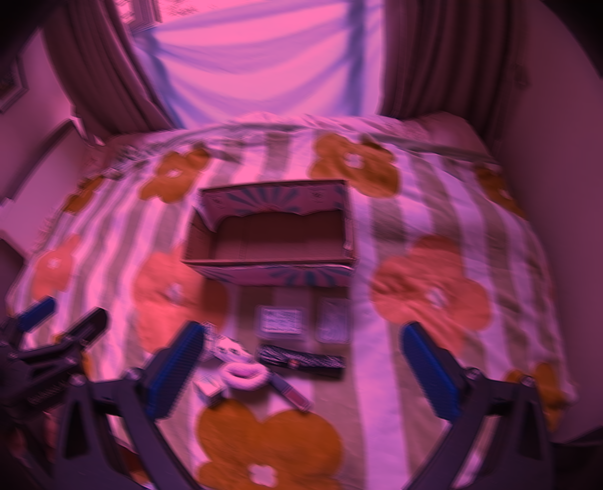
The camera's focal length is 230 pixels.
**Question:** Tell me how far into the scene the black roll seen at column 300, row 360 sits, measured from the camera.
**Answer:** 354 mm

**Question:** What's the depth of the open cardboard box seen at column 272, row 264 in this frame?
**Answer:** 376 mm

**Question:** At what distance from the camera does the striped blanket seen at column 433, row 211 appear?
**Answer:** 452 mm

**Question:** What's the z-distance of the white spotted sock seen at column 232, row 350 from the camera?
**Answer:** 362 mm

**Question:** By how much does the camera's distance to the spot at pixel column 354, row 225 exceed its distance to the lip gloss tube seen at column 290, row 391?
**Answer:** 53 mm

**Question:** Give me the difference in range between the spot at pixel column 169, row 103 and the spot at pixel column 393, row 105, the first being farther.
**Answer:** 125 mm

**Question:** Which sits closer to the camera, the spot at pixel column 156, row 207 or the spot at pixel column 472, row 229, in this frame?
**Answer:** the spot at pixel column 472, row 229

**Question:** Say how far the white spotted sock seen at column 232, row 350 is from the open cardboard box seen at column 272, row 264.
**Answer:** 164 mm

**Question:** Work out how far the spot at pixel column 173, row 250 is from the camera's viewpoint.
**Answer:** 507 mm

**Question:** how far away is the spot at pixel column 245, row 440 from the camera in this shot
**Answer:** 270 mm

